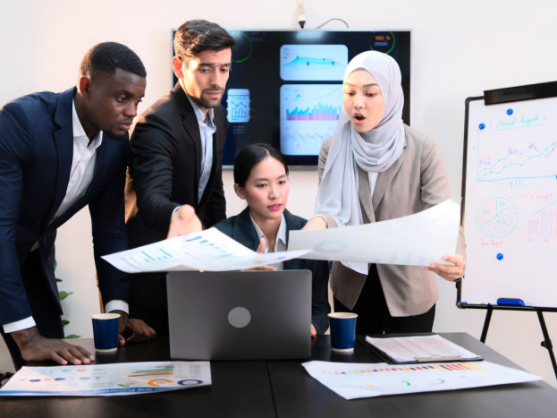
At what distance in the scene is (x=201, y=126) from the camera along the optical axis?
194cm

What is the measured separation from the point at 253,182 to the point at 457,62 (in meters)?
1.89

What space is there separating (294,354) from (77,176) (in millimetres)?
792

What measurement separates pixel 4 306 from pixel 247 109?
2.09m

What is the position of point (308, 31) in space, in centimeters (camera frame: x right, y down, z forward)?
(16, -96, 327)

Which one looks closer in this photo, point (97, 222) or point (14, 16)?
point (97, 222)

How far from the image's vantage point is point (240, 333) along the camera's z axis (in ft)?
4.50

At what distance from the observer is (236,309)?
53.5 inches

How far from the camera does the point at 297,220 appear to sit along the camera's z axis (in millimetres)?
1980

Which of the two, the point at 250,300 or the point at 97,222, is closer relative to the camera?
the point at 250,300

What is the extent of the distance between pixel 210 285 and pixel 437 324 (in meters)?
2.33

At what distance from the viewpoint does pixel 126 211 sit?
6.35 ft

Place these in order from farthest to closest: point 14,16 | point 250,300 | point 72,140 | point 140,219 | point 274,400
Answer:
point 14,16
point 140,219
point 72,140
point 250,300
point 274,400

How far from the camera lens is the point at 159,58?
129 inches

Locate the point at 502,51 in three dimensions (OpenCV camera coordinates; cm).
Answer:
(124, -87, 334)

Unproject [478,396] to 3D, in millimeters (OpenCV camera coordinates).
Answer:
(376, 351, 1137)

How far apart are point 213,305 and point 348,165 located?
33.1 inches

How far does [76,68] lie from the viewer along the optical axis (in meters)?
3.28

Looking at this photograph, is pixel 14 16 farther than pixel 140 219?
Yes

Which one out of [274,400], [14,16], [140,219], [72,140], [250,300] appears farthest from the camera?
[14,16]

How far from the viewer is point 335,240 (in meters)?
1.26

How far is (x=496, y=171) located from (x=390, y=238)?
5.98 feet

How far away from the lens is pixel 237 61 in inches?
129
